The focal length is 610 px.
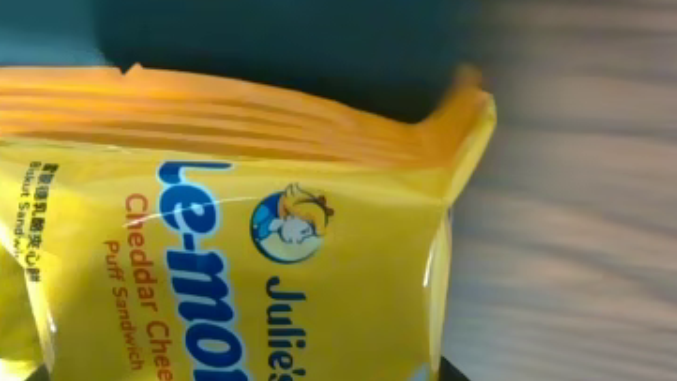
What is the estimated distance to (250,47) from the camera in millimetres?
167

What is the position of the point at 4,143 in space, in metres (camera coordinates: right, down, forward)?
(-0.037, -0.005, 0.062)

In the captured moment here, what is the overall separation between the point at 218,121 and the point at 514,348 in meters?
0.15

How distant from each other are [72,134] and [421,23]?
4.49 inches

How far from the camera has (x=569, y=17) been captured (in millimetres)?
156

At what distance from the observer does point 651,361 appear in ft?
0.63

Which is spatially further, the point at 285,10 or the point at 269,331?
the point at 285,10

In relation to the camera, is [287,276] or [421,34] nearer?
[287,276]

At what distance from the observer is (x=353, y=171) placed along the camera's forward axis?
0.217 ft

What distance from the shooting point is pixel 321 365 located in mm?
70

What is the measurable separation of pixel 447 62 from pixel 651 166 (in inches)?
2.27

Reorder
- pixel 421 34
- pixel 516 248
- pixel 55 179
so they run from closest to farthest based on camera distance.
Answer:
pixel 55 179, pixel 421 34, pixel 516 248

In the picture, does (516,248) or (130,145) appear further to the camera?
(516,248)

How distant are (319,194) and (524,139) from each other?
0.12 meters

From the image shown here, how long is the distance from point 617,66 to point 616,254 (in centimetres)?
5.2

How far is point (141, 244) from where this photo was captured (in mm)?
63

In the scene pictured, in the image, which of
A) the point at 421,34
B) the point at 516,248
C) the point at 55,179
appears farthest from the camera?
the point at 516,248

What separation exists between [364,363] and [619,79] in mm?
120

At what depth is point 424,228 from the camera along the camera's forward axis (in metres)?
0.07

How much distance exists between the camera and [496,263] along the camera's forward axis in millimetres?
186

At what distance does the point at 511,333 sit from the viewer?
0.638ft

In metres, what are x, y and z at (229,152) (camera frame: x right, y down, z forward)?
(-0.012, -0.004, 0.065)

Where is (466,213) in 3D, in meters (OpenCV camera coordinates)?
(0.035, 0.006, 0.180)
